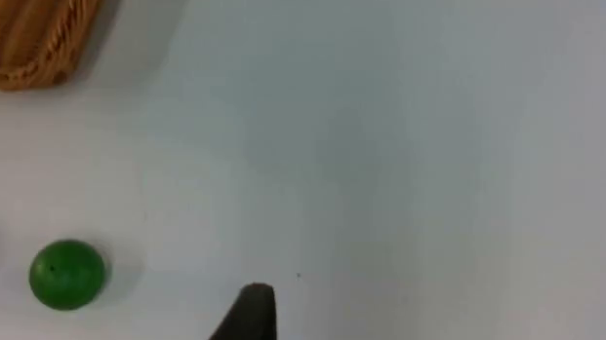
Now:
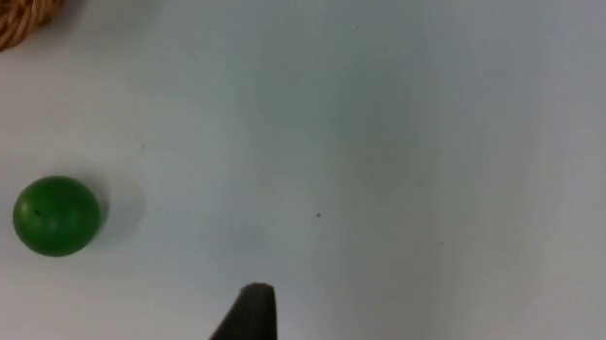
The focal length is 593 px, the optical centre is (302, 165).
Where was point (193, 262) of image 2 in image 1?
[187, 318]
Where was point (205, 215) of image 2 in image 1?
[198, 275]
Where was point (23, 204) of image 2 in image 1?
[39, 262]
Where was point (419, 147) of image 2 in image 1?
[387, 215]
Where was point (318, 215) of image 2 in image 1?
[300, 275]
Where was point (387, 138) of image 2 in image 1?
[360, 208]
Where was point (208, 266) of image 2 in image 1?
[200, 322]
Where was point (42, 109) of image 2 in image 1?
[58, 183]
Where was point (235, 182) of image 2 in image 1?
[226, 246]
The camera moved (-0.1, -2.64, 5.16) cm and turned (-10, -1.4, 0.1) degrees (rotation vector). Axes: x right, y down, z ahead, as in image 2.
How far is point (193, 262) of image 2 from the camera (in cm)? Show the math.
In image 1: (187, 318)
Lens distortion: small
Without the rotation = (187, 318) rotated by (10, 1.4, -0.1) degrees = (205, 211)
Shift in y = 211 - 262 = -51 px
Pixels from centre = 211 - 165 = 46 px
Depth = (focal length * move down - pixels from centre * move ahead) / shift = (593 * (-2.64) - 46 * 5.16) / (-51) = (-1565.52 - 237.36) / (-51) = -1802.88 / (-51) = 35.4 cm
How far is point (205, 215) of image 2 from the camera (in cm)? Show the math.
In image 1: (198, 275)
Lens distortion: small
Without the rotation = (198, 275) rotated by (10, 1.4, -0.1) degrees = (215, 170)
Shift in y = 170 - 215 = -45 px
Pixels from centre = 170 - 165 = 5 px
Depth = (focal length * move down - pixels from centre * move ahead) / shift = (593 * (-2.64) - 5 * 5.16) / (-45) = (-1565.52 - 25.8) / (-45) = -1591.32 / (-45) = 35.4 cm
